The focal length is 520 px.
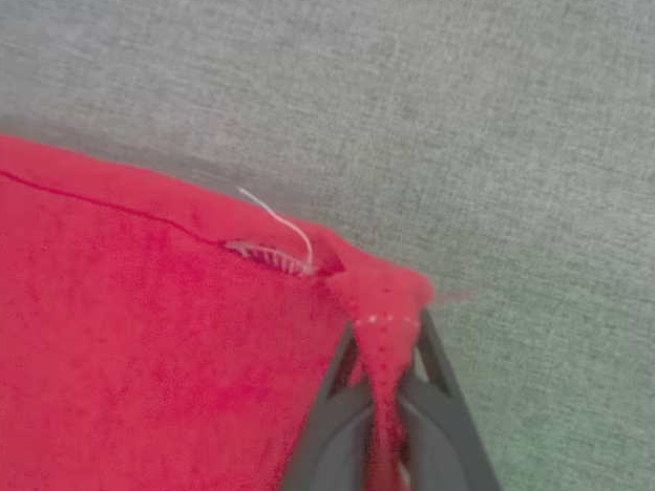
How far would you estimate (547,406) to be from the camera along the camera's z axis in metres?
0.124

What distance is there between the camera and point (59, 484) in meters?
0.128

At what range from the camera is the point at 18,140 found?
0.456 ft

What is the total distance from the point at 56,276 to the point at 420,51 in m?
0.112

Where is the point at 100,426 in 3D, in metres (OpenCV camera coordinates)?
(-0.054, 0.043, 0.129)

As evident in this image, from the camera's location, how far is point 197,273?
131 millimetres

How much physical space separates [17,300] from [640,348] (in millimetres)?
156

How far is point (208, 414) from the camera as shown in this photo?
4.96 inches

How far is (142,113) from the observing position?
147 mm

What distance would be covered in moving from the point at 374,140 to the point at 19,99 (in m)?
0.103

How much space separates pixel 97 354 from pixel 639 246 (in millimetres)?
139

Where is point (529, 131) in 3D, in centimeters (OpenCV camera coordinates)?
(5.5, -3.1, 13.4)

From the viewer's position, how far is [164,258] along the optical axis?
13.2 centimetres

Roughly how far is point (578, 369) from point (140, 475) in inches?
4.27

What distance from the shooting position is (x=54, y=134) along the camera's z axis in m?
0.150

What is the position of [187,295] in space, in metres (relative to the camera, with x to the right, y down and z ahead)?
(-0.034, 0.012, 0.130)

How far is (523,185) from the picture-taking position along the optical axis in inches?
5.21

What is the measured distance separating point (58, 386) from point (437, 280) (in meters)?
0.096
